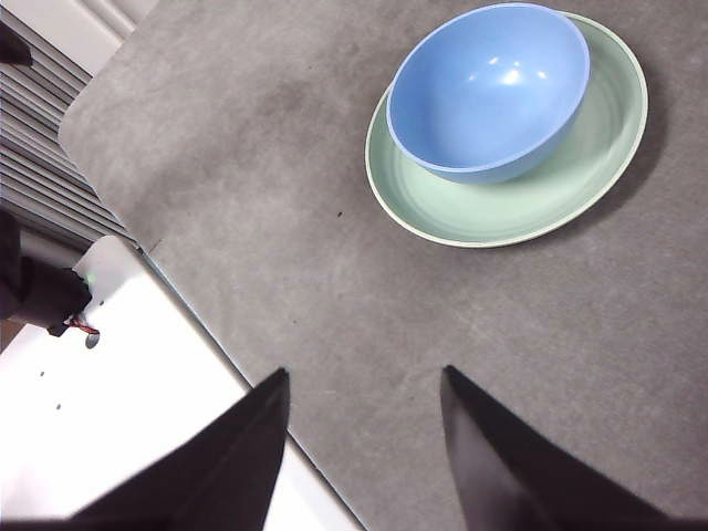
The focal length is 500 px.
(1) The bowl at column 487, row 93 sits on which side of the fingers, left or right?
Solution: right
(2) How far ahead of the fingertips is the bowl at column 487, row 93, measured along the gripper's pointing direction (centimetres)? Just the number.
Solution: 31.1
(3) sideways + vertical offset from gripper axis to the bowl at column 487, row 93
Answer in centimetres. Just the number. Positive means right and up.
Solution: 9.8, 5.5
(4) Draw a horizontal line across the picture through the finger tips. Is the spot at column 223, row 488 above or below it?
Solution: below
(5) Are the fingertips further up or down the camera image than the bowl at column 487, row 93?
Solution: down
